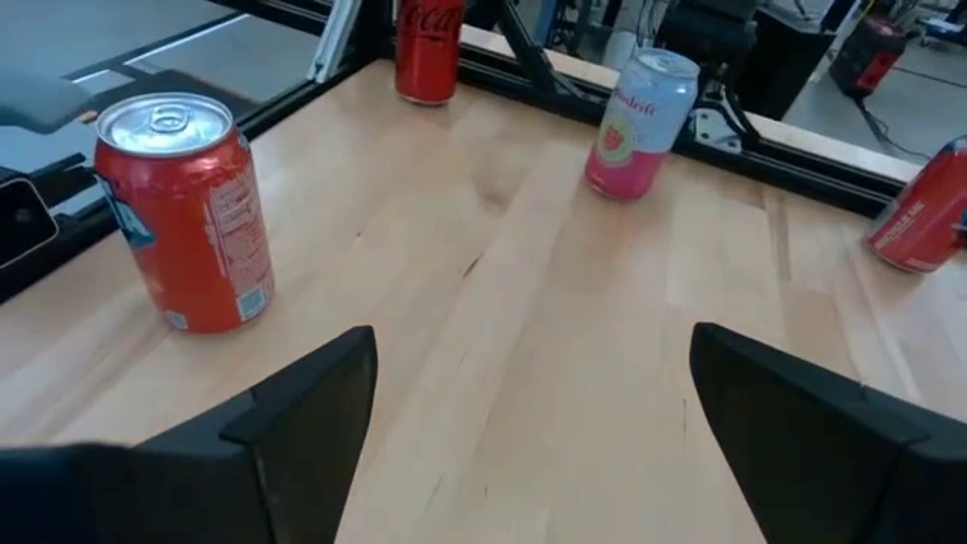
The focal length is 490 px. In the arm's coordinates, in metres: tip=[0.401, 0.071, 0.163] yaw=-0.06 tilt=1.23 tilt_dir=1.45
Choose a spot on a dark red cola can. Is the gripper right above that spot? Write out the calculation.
Dark red cola can: pixel (426, 49)
Spot straight below the gripper: below the picture
Error right in the picture ≈ -0.053 m
Error up in the picture ≈ 0.434 m
Picture right, in the arm's axes = (cos(yaw), sin(yaw)) = (cos(-0.06), sin(-0.06)) = (0.998, -0.060)
Picture up, in the arm's axes = (-sin(yaw), cos(yaw)) = (0.060, 0.998)
Move = error right × picture right + error up × picture up = -0.053 × (0.998, -0.060) + 0.434 × (0.060, 0.998) = (-0.027, 0.436) m
Target = tip + move = (0.401, 0.071) + (-0.027, 0.436) = (0.374, 0.507) m
Length of the move = √((-0.027)² + 0.436²) = 0.437 m
Lined up (within 0.02 m)? 0.437 ≥ 0.02, so no
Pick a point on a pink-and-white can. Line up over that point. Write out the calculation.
Pink-and-white can: pixel (635, 124)
Spot straight below the gripper: below the picture
Error right in the picture ≈ 0.130 m
Error up in the picture ≈ 0.315 m
Picture right, in the arm's axes = (cos(yaw), sin(yaw)) = (cos(-0.06), sin(-0.06)) = (0.998, -0.060)
Picture up, in the arm's axes = (-sin(yaw), cos(yaw)) = (0.060, 0.998)
Move = error right × picture right + error up × picture up = 0.130 × (0.998, -0.060) + 0.315 × (0.060, 0.998) = (0.149, 0.307) m
Target = tip + move = (0.401, 0.071) + (0.149, 0.307) = (0.550, 0.378) m
Length of the move = √(0.149² + 0.307²) = 0.341 m
Lined up before moving (within 0.02 m)? 0.341 ≥ 0.02, so no
